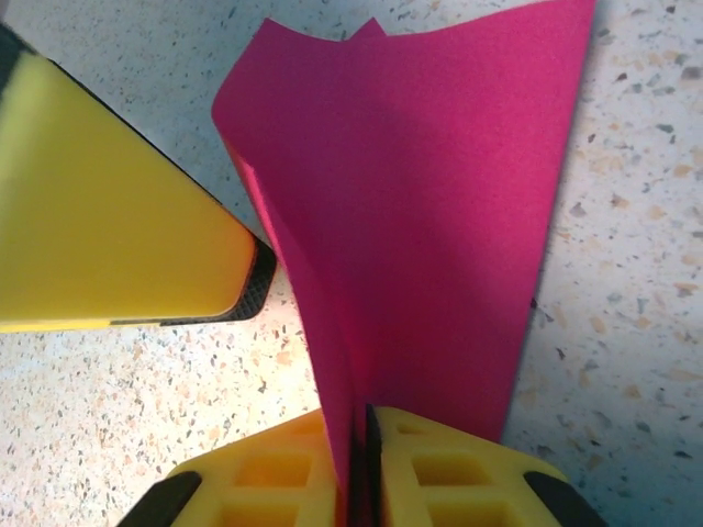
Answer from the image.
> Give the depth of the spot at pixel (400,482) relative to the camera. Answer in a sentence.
The depth is 6.1 cm.
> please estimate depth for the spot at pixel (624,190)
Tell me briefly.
8.5 cm from the camera.
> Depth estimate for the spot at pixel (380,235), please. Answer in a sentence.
The spot at pixel (380,235) sits about 11.1 cm away.
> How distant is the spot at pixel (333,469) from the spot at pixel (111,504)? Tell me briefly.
Best guess: 13.2 cm.
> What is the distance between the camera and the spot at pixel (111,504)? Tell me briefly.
About 15.3 cm from the camera.
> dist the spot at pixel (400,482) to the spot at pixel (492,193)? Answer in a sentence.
The distance is about 6.5 cm.
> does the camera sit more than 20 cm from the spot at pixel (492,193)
No
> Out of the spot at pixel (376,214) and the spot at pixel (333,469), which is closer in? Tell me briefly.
Should be the spot at pixel (333,469).
